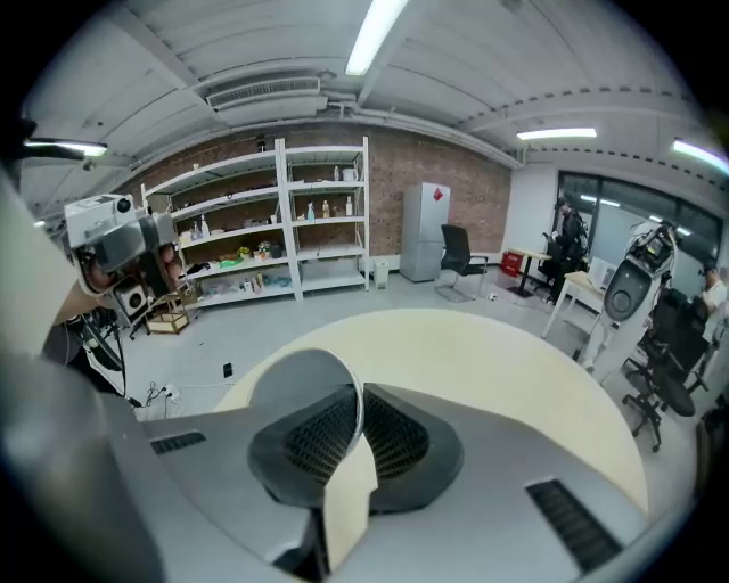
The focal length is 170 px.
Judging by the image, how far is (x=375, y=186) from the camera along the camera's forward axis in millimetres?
2537

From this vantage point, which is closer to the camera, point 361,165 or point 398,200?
point 361,165

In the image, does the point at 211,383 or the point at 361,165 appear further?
the point at 361,165

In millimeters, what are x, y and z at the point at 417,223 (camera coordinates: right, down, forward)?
(913, -1136, 2463)

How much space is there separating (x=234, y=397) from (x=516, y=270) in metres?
4.866

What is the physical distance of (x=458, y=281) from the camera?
2916 millimetres

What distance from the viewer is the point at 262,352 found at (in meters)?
1.518

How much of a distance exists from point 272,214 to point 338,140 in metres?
1.533

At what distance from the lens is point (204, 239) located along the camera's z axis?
1.707 meters

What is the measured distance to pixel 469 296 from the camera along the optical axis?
7.864ft

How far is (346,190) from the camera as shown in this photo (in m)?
2.358

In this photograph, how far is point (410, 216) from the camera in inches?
102.34

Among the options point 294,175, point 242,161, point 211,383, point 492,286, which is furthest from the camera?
point 492,286

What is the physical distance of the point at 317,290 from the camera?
105.58 inches

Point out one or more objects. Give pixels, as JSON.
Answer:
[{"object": "cup", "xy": [300, 392]}]

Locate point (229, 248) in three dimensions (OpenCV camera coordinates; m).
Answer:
(-1.983, -0.756, 2.268)

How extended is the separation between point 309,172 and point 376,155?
110.9 centimetres

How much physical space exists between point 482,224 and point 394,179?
2.424 meters
